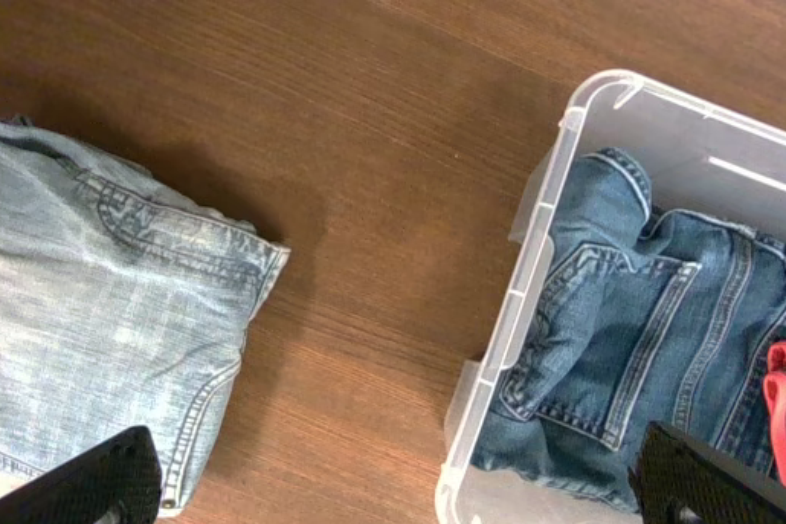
**State the lateral offset of the container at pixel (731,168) with respect to the gripper tips.**
21.4 cm right

**How far ahead of your fingertips is the container, counting only the way the gripper faces?**
~24.8 cm

